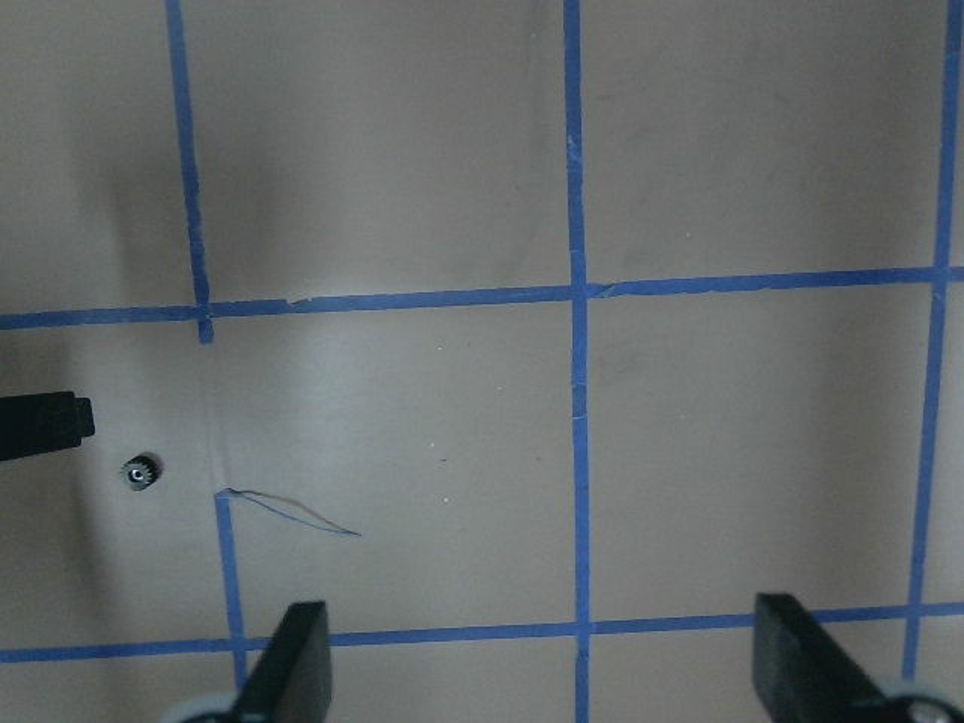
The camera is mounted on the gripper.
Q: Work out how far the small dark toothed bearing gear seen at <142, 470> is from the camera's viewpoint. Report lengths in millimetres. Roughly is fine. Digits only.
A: 466
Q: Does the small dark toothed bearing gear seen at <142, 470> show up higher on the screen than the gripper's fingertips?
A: yes
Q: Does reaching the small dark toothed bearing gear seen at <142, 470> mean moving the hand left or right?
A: left
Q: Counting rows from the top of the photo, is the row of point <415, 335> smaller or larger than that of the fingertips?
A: smaller
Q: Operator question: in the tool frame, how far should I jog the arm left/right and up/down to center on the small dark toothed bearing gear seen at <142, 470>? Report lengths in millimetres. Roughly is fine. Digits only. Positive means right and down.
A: -241, 49
